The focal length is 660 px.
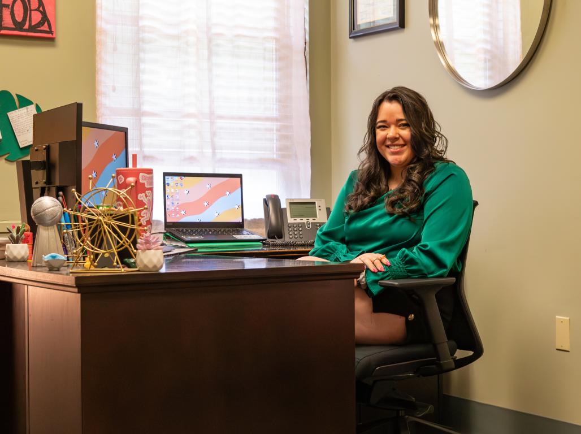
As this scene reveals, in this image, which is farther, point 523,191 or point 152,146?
point 152,146

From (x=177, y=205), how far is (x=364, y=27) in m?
1.27

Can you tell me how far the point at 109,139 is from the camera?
250cm

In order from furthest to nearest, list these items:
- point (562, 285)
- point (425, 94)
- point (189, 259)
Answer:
point (425, 94), point (562, 285), point (189, 259)

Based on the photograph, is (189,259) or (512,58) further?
(512,58)

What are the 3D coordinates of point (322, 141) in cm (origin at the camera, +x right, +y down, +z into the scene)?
(17, -40, 348)

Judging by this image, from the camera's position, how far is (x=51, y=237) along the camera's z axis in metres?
1.68

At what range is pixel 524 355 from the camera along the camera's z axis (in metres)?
2.47

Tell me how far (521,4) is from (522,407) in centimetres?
151

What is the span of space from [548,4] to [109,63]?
1.87m

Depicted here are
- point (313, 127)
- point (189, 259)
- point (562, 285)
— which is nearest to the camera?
point (189, 259)

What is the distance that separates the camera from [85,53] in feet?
9.73

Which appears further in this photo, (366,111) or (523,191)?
(366,111)

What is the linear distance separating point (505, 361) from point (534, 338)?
0.17 metres

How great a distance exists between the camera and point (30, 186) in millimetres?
2225

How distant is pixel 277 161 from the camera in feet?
11.0

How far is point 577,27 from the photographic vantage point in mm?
2275

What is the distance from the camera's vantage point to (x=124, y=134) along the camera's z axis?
2578 mm

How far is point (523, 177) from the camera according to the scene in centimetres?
246

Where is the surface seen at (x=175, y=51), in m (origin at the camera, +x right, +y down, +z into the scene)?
(-0.55, -0.79, 3.13)

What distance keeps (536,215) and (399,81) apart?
0.95 metres

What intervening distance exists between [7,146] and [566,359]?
2376 millimetres

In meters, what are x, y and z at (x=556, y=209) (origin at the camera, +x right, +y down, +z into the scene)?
(0.95, -0.03, 2.34)
